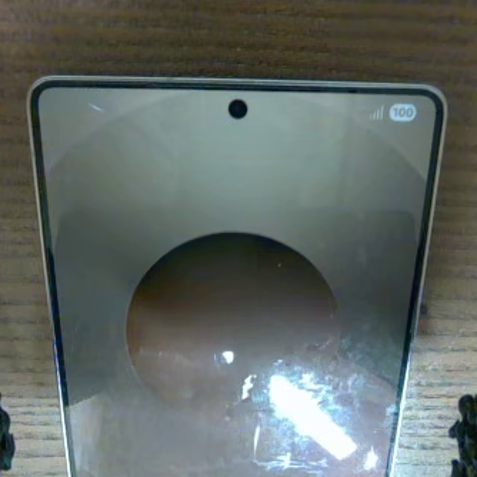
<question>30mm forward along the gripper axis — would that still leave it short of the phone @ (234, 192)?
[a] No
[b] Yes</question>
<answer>a</answer>
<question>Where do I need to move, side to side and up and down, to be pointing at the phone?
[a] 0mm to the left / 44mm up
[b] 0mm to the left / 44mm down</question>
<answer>a</answer>
